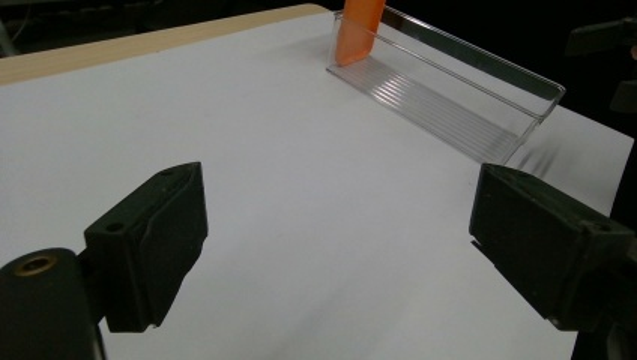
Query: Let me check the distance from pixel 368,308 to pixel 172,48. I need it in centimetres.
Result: 43.3 centimetres
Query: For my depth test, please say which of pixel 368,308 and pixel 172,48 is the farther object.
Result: pixel 172,48
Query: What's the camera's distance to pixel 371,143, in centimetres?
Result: 34.7 centimetres
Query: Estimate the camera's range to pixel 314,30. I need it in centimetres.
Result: 52.6 centimetres
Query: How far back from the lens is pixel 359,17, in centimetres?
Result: 41.9 centimetres
